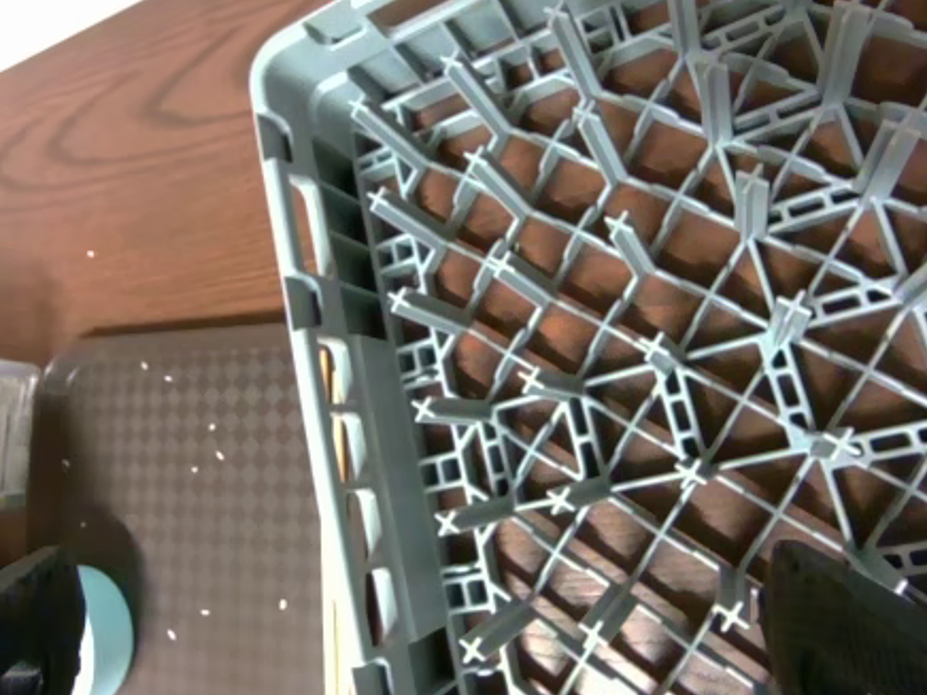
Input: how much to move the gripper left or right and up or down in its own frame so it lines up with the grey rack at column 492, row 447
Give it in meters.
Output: Move the gripper 0.034 m to the right and 0.136 m down.
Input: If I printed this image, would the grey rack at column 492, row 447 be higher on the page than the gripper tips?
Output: Yes.
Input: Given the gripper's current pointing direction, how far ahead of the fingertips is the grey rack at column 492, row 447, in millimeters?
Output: Looks like 252 mm.
